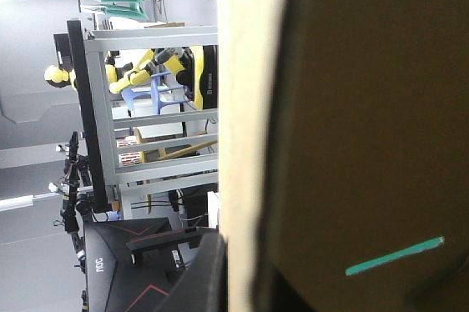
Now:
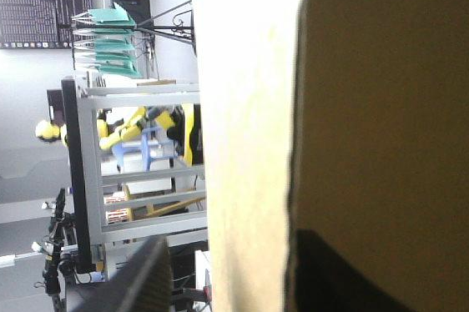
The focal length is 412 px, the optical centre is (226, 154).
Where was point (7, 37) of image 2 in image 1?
out of view
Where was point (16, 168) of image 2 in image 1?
[28, 113]
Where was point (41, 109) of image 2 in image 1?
[49, 54]
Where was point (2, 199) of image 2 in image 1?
[16, 144]
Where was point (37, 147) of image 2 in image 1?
[48, 92]
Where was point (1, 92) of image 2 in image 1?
[8, 36]
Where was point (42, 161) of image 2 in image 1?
[53, 107]
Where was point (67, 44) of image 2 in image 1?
out of view
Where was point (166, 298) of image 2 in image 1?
on the gripper
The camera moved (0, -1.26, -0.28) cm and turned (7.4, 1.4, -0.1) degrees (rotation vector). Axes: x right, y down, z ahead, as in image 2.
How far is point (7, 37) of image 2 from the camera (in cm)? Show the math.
In image 1: out of view, so can't triangulate
Depth by eye ≈ 454.2 cm
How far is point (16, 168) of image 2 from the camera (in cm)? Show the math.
In image 1: (28, 113)
Lens distortion: small
Corrected for the turn = (28, 113) rotated by (-7.4, -1.4, 0.1) degrees = (16, 166)
Disparity in y = 166 - 168 = -2 px, too small to triangulate
Depth by eye ≈ 476.1 cm
